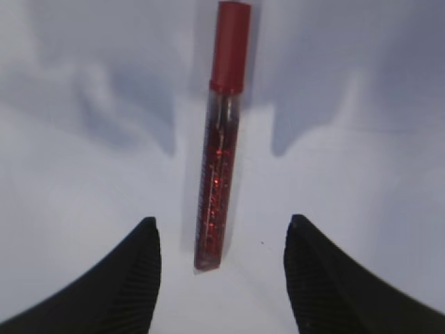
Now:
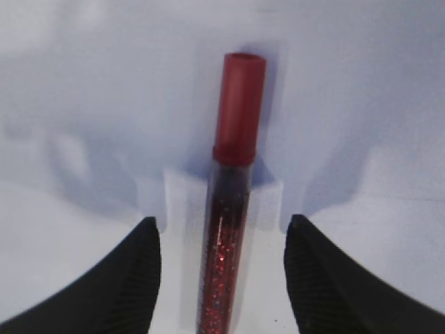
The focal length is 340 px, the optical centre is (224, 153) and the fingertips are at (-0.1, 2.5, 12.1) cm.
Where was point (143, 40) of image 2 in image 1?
out of view
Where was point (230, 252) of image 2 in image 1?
[223, 171]
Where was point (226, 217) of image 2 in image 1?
[220, 138]
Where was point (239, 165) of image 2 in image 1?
[231, 94]
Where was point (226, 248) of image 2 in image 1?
[220, 168]
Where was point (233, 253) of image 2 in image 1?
[226, 172]
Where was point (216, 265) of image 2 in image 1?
[212, 183]
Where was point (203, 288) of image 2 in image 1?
[201, 205]
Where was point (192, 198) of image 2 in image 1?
[194, 118]
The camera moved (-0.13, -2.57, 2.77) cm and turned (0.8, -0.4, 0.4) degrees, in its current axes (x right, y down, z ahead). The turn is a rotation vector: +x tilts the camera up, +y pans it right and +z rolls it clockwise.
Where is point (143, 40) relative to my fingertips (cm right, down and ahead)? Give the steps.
In image 1: out of view, so can't triangulate
Depth ≈ 10.3 cm
Right of the camera = (x - centre x) * depth / focal length = (143 - 224) * 10.3 / 340 = -2.5 cm
Down from the camera = (y - centre y) * depth / focal length = (40 - 153) * 10.3 / 340 = -3.4 cm
Offset = (right, down, depth) - fingertips = (-2.5, -3.4, 10.3) - (-0.1, 2.5, 12.1) = (-2.4, -5.9, -1.8) cm
If I closed now, would that point be between the fingertips? no
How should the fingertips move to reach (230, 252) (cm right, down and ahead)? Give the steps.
In image 1: (223, 171)
Lens distortion: small
With the camera's turn undone = (223, 171) rotated by (-0.8, 0.4, -0.4) degrees = (226, 176)
Shift in y = 176 - 252 = -76 px
Pixels from centre = 176 - 153 = 23 px
Depth = (focal length * move down - pixels from centre * move ahead) / shift = (340 * (-2.57) - 23 * 2.77) / (-76) = (-873.8 - 63.71) / (-76) = -937.51 / (-76) = 12.3 cm
Right of the camera = (x - centre x) * depth / focal length = (230 - 224) * 12.3 / 340 = 0.2 cm
Down from the camera = (y - centre y) * depth / focal length = (252 - 153) * 12.3 / 340 = 3.6 cm
Offset = (right, down, depth) - fingertips = (0.2, 3.6, 12.3) - (-0.1, 2.5, 12.1) = (0.3, 1.1, 0.2) cm
If I closed now, would that point be between the fingertips? maybe
